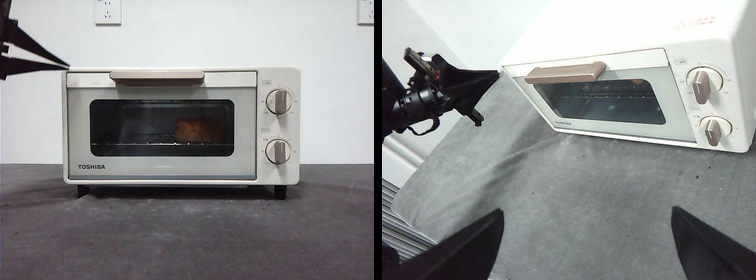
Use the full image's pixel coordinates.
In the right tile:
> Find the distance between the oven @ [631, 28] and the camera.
About 13.2 inches
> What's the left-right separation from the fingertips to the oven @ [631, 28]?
Right 2.1 inches
